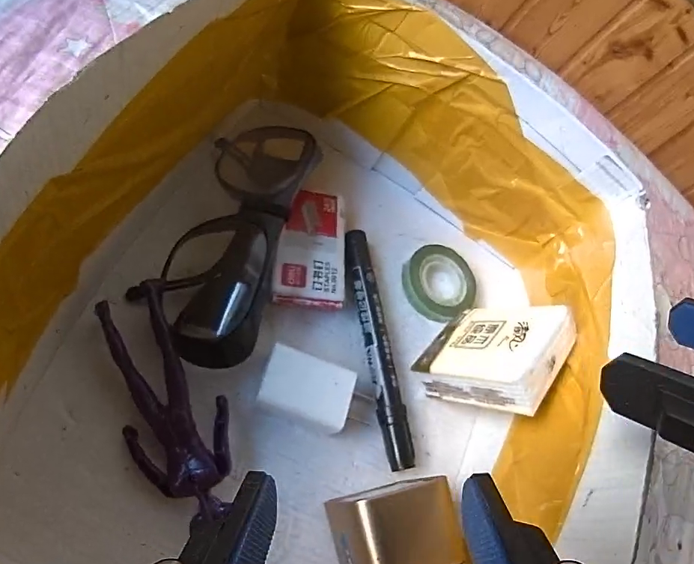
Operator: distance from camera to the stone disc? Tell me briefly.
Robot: This photo doesn't show any stone disc.
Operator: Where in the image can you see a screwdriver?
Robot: No screwdriver in view, so I can't say.
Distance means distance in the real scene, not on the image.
Operator: how far away is point 455,464 from point 413,216
Tell me briefly.
Robot: Around 15.6 centimetres.
Operator: Give me the range from the camera to the gold cube. Tell me briefly.
Robot: The camera is 16.1 centimetres from the gold cube.
Operator: please estimate depth for point 99,480
Tell me briefly.
Robot: 16.5 centimetres.
